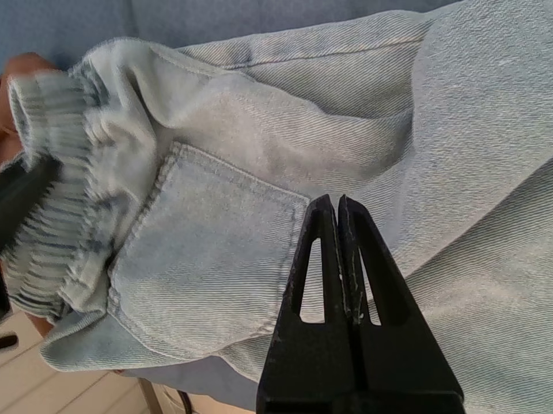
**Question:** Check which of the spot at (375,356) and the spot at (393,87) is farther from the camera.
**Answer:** The spot at (393,87)

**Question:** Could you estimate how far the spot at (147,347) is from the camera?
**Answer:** 244 millimetres

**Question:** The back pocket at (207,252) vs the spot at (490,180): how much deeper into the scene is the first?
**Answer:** 116 millimetres

